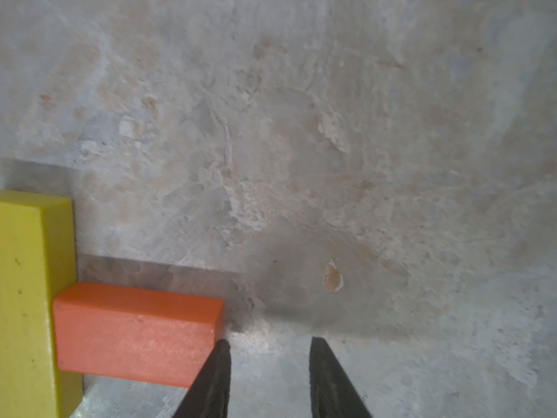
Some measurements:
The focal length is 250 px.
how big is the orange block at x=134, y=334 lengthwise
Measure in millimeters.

It's about 62 mm long.

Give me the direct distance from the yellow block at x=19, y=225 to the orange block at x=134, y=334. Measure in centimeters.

Looks like 5.4 cm.

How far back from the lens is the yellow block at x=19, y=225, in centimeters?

Looks like 8.9 cm.

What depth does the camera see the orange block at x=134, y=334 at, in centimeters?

Around 9.4 cm.

